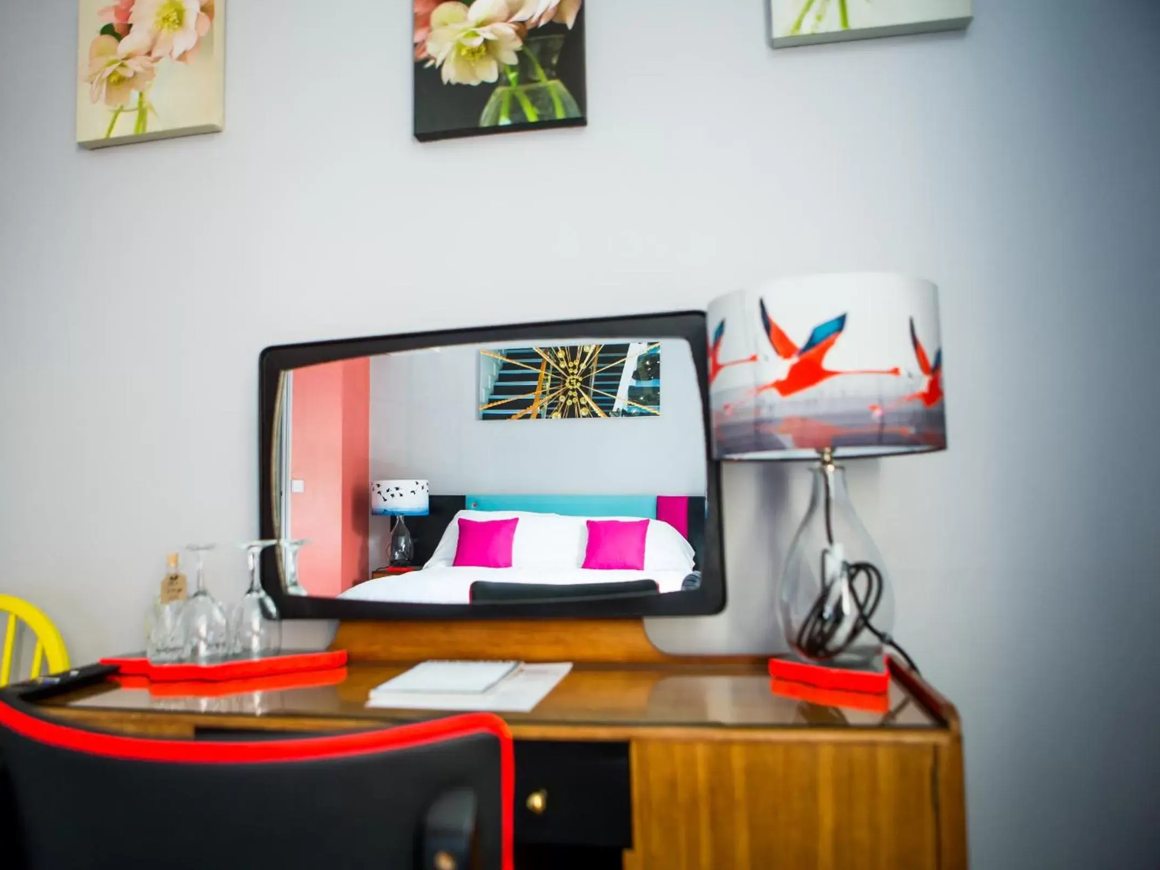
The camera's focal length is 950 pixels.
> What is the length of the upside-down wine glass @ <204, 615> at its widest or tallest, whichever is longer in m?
0.17m
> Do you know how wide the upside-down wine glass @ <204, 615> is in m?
0.06m
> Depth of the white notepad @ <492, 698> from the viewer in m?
1.14m
